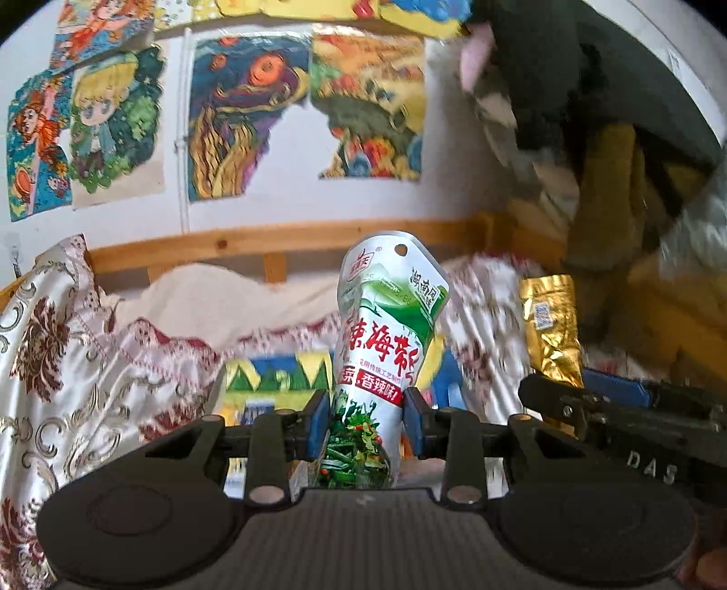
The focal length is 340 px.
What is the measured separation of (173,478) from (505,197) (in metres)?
0.928

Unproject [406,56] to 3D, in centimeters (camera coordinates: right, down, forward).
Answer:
(9.2, -59.9, 60.3)

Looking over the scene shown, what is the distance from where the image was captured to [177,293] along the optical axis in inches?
22.47

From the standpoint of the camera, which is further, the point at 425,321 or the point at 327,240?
the point at 327,240

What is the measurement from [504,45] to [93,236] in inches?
36.09

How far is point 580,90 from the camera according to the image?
1.101 feet

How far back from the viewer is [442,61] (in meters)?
0.622

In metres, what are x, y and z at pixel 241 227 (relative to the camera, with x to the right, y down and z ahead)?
(-0.257, -0.180, 0.642)

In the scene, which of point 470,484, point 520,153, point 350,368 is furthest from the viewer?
point 520,153

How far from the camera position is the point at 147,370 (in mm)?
455

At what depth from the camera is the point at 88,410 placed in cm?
35.0

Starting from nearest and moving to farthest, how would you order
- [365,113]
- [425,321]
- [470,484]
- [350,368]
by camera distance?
[470,484], [350,368], [425,321], [365,113]

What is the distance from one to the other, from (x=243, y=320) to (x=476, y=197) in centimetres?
63.1

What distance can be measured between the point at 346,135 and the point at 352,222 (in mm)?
202

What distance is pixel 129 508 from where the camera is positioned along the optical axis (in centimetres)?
4.5

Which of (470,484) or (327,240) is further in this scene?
(327,240)

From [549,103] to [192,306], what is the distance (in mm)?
679

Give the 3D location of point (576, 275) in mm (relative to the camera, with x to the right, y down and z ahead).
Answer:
(295, -57, 405)

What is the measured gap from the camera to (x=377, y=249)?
0.557 feet

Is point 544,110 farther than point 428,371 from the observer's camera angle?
No

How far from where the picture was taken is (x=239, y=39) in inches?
19.67

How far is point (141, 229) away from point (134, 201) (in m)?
0.068

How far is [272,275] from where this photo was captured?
692 millimetres
